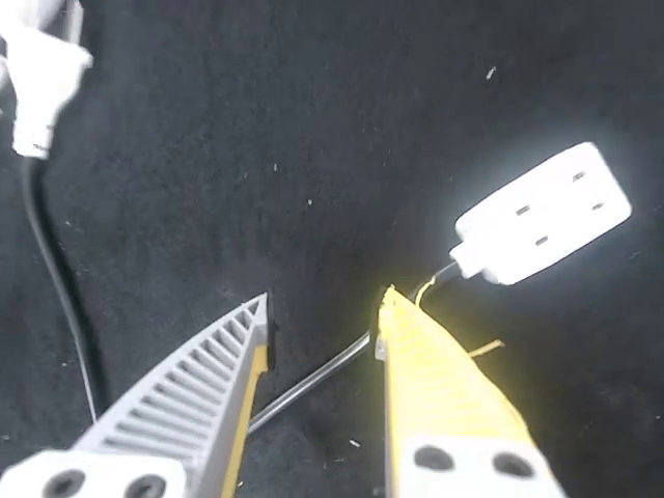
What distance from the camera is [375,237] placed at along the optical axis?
17.4cm

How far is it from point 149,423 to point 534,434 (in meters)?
0.139

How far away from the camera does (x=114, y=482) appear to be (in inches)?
2.72

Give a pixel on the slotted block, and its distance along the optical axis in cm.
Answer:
[544,214], 15.7 cm

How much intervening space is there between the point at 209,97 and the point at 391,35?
0.074 metres

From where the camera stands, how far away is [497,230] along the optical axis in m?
0.158

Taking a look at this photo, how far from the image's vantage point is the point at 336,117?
179 millimetres

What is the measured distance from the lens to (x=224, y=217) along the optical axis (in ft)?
0.565

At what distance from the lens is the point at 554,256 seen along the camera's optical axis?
0.158 m

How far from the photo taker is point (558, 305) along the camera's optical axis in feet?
0.571

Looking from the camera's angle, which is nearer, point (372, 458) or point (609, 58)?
point (372, 458)

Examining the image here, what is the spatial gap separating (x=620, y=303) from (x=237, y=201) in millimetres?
146

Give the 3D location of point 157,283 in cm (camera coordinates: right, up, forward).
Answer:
(-5.8, -1.4, 16.8)

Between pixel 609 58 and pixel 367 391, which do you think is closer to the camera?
pixel 367 391

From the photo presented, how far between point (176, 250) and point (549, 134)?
0.147 metres

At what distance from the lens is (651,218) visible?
18.0cm

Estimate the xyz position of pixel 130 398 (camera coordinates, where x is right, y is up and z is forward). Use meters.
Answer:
(-0.036, -0.029, 0.090)
